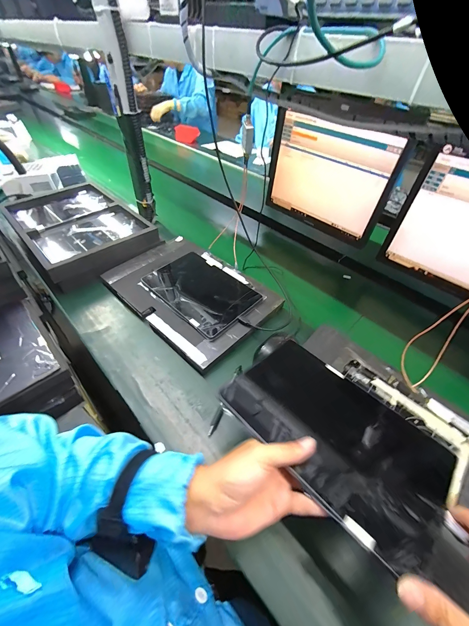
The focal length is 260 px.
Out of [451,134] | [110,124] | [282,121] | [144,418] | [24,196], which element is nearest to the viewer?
[451,134]

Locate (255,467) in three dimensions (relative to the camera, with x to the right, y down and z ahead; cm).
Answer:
(2.1, 15.5, 25.9)

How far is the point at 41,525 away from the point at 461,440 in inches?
22.45

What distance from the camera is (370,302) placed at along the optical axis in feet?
2.560

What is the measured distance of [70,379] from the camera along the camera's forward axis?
0.500 metres

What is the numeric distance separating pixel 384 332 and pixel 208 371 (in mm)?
409

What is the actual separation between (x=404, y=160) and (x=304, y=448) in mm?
649

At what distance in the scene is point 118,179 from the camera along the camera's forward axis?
1.320m

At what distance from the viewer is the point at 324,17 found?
0.325 m

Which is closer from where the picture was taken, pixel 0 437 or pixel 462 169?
pixel 0 437

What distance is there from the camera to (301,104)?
41.6 centimetres

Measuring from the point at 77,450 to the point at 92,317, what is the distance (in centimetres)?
35.2

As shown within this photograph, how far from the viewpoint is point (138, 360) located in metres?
0.513

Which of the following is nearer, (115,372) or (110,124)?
(115,372)

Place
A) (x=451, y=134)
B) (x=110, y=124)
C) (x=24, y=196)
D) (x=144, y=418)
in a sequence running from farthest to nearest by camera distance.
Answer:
(x=110, y=124) → (x=24, y=196) → (x=144, y=418) → (x=451, y=134)

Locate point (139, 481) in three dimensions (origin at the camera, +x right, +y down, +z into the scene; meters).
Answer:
(-0.104, 0.183, 0.280)

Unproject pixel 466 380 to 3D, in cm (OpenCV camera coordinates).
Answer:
(48.5, 14.2, 53.9)

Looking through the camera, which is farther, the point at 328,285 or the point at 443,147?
the point at 328,285

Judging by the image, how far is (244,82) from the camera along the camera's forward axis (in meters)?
0.445

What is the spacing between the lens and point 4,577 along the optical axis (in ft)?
0.649

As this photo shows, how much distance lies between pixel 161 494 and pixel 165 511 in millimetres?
15

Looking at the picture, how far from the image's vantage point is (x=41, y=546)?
0.244 metres

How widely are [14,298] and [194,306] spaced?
0.403 metres
